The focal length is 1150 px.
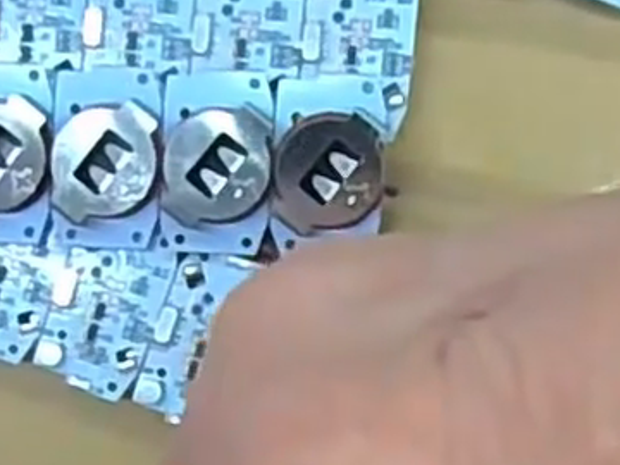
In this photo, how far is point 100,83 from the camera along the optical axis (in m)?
0.189

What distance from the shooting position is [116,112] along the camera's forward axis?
0.186 m

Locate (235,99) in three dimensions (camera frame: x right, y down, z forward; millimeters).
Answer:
(-12, -22, 187)

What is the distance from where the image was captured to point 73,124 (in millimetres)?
186

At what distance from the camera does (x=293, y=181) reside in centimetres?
18.4

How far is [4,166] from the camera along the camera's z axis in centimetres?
18.5

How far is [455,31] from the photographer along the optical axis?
7.54 inches

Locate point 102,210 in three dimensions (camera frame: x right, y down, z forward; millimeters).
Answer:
(-34, -3, 185)

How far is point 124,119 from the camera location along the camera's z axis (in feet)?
0.608

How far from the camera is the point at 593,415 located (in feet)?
0.304

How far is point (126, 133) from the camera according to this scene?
0.185 meters
